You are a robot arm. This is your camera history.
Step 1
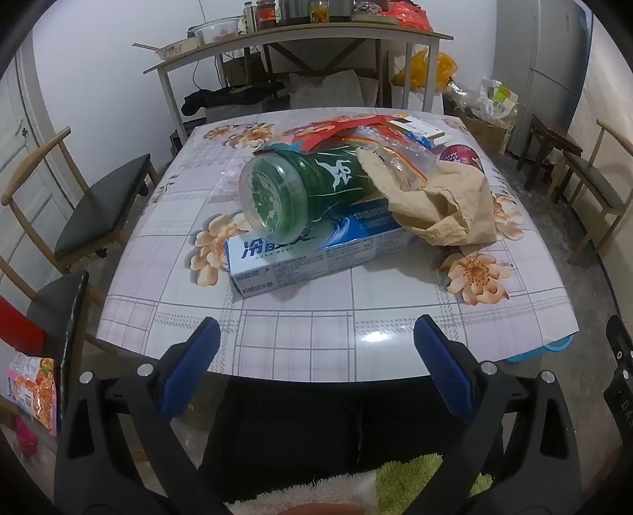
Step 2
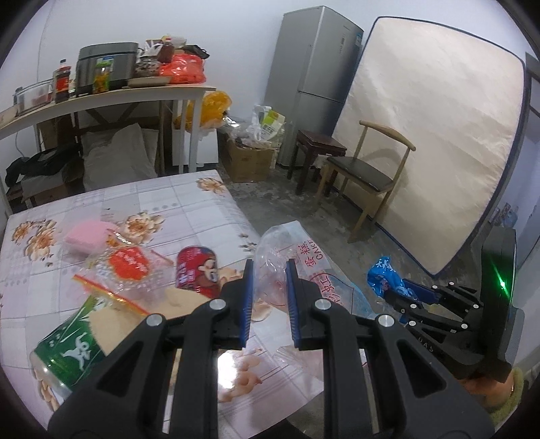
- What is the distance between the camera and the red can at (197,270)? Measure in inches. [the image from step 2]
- Around 9.8 inches.
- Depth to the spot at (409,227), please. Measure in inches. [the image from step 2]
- Approximately 49.3 inches.
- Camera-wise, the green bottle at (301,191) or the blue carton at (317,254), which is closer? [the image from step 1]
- The green bottle is nearer.
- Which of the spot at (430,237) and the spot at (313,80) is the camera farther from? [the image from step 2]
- The spot at (313,80).
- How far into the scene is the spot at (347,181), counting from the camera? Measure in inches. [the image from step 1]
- 7.6 inches, roughly.
